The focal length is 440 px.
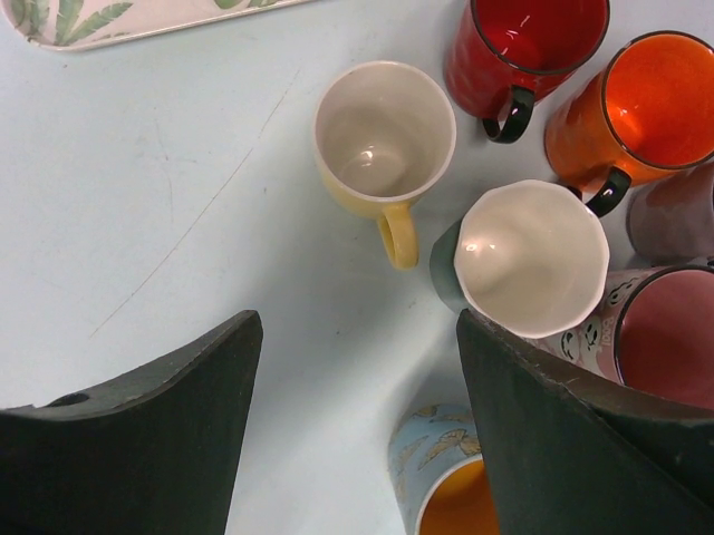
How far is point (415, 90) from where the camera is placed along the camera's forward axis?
0.836 ft

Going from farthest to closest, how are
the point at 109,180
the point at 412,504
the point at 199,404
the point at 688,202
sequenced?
1. the point at 109,180
2. the point at 688,202
3. the point at 412,504
4. the point at 199,404

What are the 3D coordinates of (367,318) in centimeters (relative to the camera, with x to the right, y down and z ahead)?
(0.4, 3.7, 33.2)

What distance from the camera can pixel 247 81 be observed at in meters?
0.340

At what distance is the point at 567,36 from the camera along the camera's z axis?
298mm

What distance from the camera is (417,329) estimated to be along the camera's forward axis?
0.333 metres

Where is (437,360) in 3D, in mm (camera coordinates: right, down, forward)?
(58, 69, 332)

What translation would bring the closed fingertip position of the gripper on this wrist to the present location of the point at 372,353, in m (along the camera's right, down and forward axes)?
(0.009, 0.047, 0.181)

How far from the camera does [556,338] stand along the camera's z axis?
0.916 feet

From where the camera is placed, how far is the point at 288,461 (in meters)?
0.323

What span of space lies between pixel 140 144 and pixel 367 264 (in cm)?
19.8

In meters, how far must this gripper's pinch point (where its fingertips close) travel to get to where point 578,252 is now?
0.158

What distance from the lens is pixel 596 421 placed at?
0.064m

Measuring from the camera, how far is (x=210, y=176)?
33.4 centimetres

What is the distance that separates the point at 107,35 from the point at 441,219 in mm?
295

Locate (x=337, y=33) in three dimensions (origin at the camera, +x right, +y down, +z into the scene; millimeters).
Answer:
(-19, -188, 346)

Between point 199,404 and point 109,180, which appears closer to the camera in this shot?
point 199,404

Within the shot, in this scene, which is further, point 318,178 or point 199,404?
point 318,178

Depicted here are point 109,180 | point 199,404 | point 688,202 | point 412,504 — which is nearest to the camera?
point 199,404

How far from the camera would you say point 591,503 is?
2.68 inches

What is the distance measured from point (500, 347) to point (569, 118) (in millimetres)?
259

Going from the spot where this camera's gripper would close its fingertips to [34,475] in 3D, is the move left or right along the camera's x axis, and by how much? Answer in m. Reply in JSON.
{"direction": "left", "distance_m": 0.038}

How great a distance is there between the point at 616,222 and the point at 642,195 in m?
0.027

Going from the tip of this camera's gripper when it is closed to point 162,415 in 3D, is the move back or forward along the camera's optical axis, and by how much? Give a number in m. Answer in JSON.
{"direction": "back", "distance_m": 0.073}

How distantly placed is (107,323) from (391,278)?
216 mm

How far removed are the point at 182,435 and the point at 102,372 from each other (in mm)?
289
